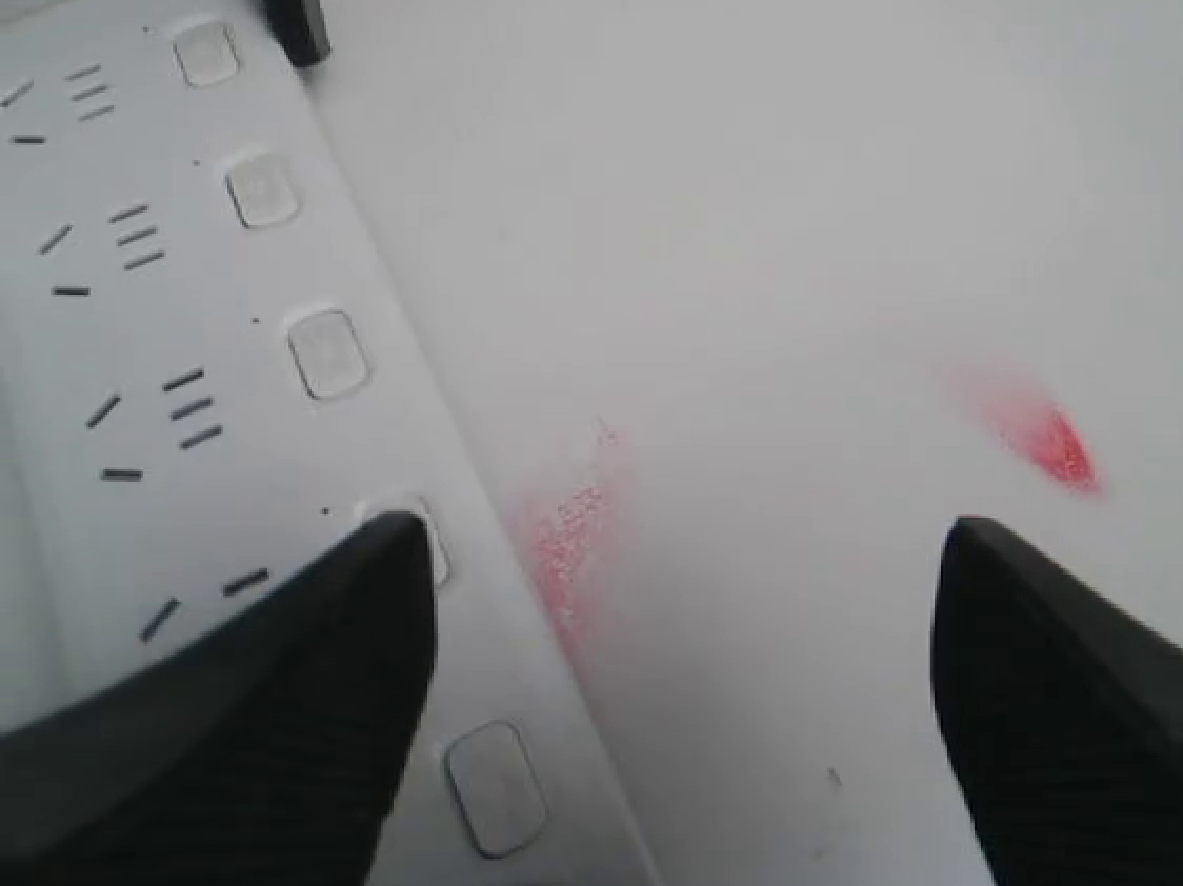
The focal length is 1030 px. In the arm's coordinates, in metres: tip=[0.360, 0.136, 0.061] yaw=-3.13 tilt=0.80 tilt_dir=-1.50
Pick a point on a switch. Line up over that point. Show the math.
Switch: pixel (333, 369)
Where the gripper would land: (691, 720)
Error right in the picture ≈ -0.067 m
Error up in the picture ≈ 0.059 m
Picture right, in the arm's axes = (cos(yaw), sin(yaw)) = (cos(-3.13), sin(-3.13)) = (-1.000, -0.012)
Picture up, in the arm's axes = (-sin(yaw), cos(yaw)) = (0.012, -1.000)
Move = error right × picture right + error up × picture up = -0.067 × (-1.000, -0.012) + 0.059 × (0.012, -1.000) = (0.068, -0.058) m
Target = tip + move = (0.360, 0.136) + (0.068, -0.058) = (0.428, 0.078) m
Length of the move = √(0.068² + (-0.058)²) = 0.089 m
Already lined up (within 0.02 m)? 0.089 ≥ 0.02, so no
